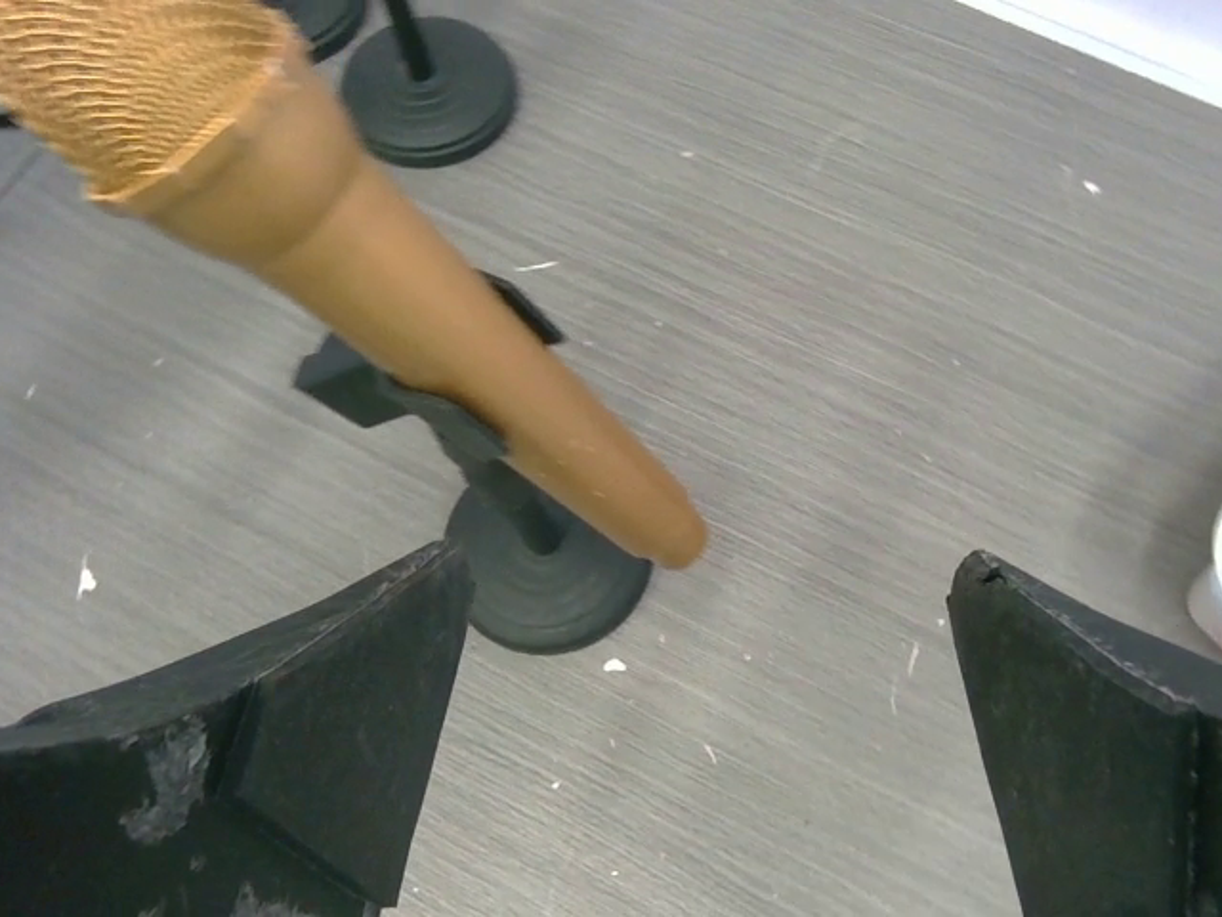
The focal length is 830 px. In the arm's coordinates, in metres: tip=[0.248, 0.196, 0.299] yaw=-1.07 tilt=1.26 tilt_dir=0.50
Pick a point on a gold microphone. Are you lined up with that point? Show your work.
Gold microphone: at (168, 90)
Going straight down, the gripper lands at: (704, 720)
Offset right in the picture ~ -0.094 m
Offset up in the picture ~ 0.073 m
Picture right, in the arm's axes = (cos(yaw), sin(yaw)) = (cos(-1.07), sin(-1.07)) = (0.480, -0.877)
Picture up, in the arm's axes = (-sin(yaw), cos(yaw)) = (0.877, 0.480)
Move = offset right * picture right + offset up * picture up = -0.094 * (0.480, -0.877) + 0.073 * (0.877, 0.480) = (0.019, 0.117) m
New position = tip + move = (0.248, 0.196) + (0.019, 0.117) = (0.267, 0.313) m
Distance to move = sqrt(0.019**2 + 0.117**2) = 0.119 m
Lined up (within 0.02 m)? 0.119 >= 0.02, so no
